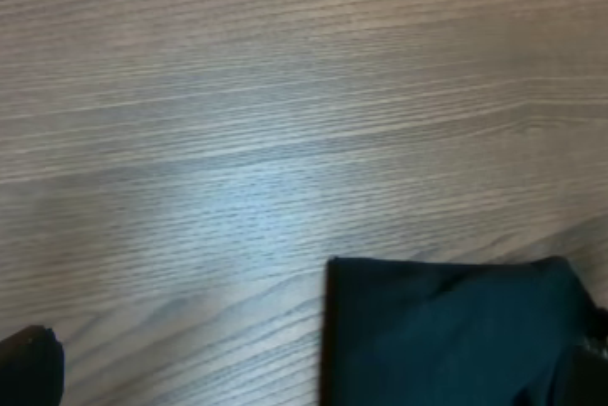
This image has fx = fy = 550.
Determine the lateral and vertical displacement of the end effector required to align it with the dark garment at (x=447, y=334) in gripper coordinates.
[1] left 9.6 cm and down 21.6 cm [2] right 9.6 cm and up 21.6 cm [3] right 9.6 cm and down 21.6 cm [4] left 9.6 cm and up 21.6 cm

3

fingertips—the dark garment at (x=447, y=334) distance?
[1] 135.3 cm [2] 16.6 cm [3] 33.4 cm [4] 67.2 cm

3

